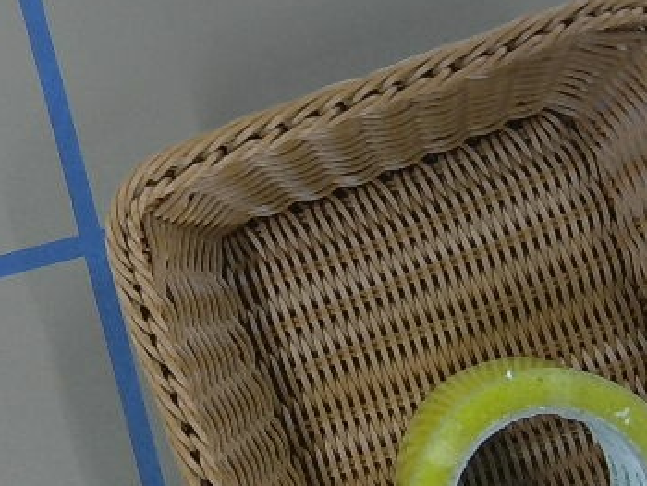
please estimate depth for the surface at x=557, y=433 38.3 centimetres.
How far into the scene is the surface at x=466, y=85, counting from the camera? 34.9 centimetres.
What depth would a depth sensor at the camera report for the surface at x=415, y=237? 38.3 centimetres.
Camera distance of the surface at x=12, y=150? 39.4 centimetres.
Length of the straight line joining the surface at x=415, y=237 and the surface at x=280, y=340? 7.6 centimetres.
Looking at this photo, what's the depth of the surface at x=488, y=459? 38.2 centimetres.
